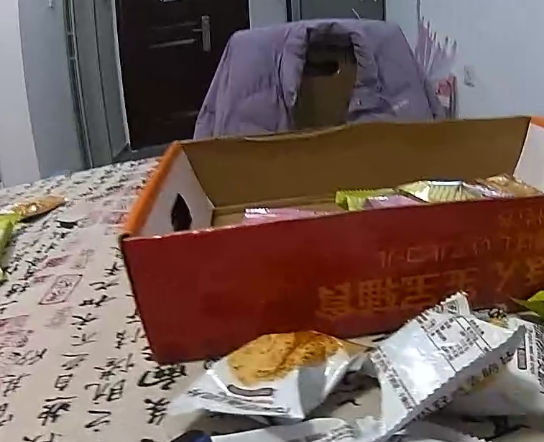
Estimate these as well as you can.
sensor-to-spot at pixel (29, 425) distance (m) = 0.23
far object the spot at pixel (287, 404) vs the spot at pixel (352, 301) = spot at pixel (352, 301)
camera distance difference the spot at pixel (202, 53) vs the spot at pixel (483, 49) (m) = 2.81
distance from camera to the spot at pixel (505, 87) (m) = 1.65
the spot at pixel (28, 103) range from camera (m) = 2.54
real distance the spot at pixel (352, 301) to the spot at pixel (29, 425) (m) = 0.17
